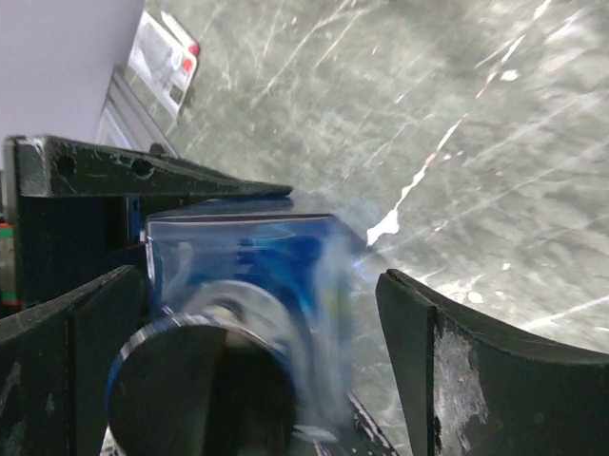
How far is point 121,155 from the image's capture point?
0.527 ft

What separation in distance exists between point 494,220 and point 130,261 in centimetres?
21.9

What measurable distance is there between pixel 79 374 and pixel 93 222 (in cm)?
9.3

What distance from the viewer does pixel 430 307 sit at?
102 mm

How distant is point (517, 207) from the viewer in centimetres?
26.2

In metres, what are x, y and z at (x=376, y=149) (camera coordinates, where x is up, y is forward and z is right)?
(0.061, 0.327, 0.055)

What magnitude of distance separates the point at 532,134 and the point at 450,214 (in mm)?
68

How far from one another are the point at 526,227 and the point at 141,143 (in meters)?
0.510

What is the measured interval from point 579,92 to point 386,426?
10.29 inches

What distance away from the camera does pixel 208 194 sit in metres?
0.186

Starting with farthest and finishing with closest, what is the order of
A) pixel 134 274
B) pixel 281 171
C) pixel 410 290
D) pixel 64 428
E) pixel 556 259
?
pixel 281 171
pixel 556 259
pixel 134 274
pixel 410 290
pixel 64 428

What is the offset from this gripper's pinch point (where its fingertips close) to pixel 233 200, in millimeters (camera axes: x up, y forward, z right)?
(31, 51, -18)

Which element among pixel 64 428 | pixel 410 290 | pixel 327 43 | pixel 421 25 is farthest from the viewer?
pixel 327 43

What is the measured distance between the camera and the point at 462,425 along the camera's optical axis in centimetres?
8.3

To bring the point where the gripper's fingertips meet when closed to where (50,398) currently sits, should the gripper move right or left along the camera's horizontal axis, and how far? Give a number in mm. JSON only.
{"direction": "left", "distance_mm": 38}

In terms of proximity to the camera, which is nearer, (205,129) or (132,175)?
(132,175)

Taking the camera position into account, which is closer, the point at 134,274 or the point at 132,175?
the point at 134,274

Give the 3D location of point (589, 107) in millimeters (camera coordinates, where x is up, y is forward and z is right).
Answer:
(66, 236, 156)

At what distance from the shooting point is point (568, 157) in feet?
0.798

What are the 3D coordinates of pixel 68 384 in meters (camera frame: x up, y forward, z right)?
(-0.037, 0.093, -0.056)

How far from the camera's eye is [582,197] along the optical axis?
0.239m

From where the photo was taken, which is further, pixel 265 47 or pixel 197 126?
pixel 197 126

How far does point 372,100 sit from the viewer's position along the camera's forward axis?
1.076 feet

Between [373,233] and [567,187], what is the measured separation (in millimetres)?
132

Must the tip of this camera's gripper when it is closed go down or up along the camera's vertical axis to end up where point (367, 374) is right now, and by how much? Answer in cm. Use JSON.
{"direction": "down", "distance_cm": 10.1}

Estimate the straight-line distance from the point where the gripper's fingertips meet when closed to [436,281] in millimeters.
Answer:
185

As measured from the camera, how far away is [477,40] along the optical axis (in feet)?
0.902
